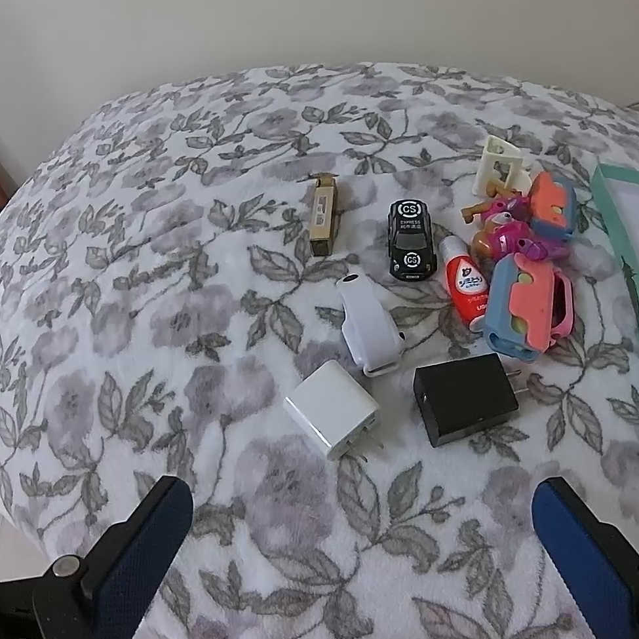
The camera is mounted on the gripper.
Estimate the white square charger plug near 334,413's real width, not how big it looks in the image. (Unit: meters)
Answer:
0.041
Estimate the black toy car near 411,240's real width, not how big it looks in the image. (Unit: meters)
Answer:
0.033
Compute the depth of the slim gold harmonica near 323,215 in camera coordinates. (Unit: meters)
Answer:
0.306
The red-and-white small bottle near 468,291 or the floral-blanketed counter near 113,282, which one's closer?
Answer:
red-and-white small bottle
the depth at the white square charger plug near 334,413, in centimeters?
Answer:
22.4
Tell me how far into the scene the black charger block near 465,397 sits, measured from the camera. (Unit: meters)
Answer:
0.219
